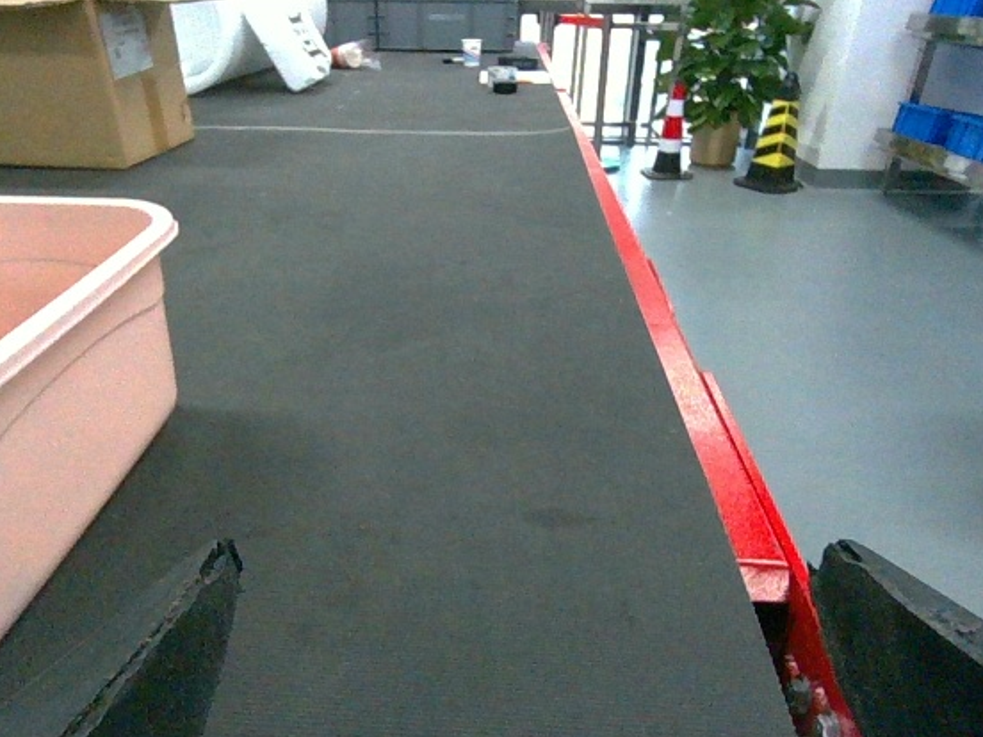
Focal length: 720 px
Prompt: Determine if the box at pixel <38, 367> is positioned left of the end effector. Write 1 for yes and 0 for no.
Response: 1

Prompt: Range to the box at pixel <38, 367>, in cm? No need to be exact. Say it as you would aloud.
Response: Thirty-three centimetres.

